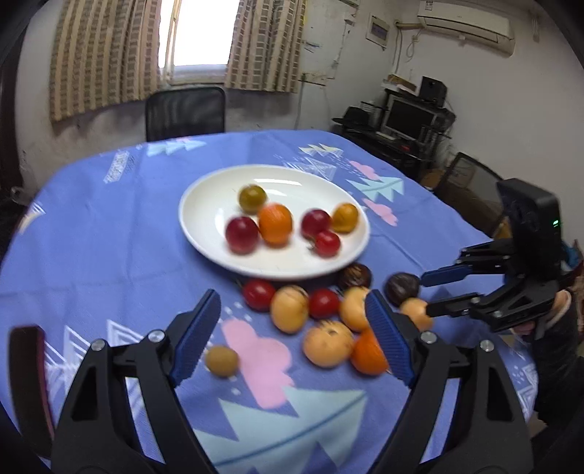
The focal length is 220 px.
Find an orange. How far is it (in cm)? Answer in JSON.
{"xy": [276, 223], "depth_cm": 25.1}
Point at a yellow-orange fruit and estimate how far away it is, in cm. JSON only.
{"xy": [344, 217], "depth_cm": 29.5}
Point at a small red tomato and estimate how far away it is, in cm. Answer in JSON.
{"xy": [327, 243], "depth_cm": 25.6}
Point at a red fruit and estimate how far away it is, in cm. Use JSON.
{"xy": [241, 234], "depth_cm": 23.5}
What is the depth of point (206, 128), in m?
1.016
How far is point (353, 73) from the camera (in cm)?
140.5
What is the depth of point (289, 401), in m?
0.140
